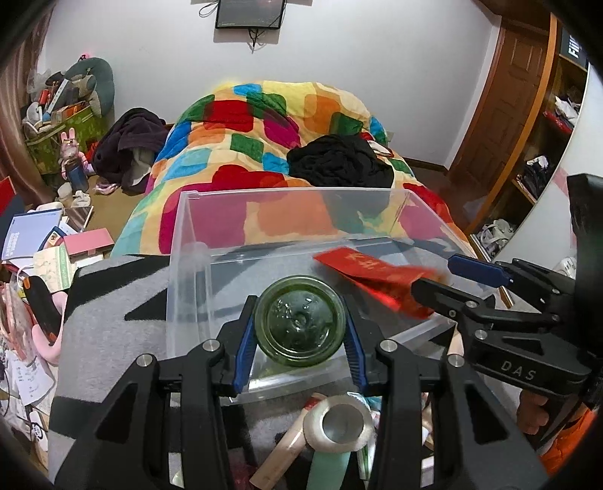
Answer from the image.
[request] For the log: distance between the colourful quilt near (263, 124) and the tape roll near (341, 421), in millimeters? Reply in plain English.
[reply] As the crow flies, the colourful quilt near (263, 124) to the tape roll near (341, 421) is 734mm.
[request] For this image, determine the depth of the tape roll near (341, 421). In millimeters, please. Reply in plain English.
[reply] The tape roll near (341, 421) appears at a camera distance of 103mm.
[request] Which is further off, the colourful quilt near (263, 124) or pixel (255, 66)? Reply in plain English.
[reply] Between the colourful quilt near (263, 124) and pixel (255, 66), the more distant from the lens is pixel (255, 66).
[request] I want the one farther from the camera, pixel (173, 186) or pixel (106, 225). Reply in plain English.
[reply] Comparing how far pixel (173, 186) and pixel (106, 225) are from the camera, the farther is pixel (106, 225).
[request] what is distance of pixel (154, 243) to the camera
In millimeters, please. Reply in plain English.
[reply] The camera is separated from pixel (154, 243) by 313mm.
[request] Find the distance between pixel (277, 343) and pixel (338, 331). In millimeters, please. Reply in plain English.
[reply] The direct distance between pixel (277, 343) and pixel (338, 331) works out to 25mm.
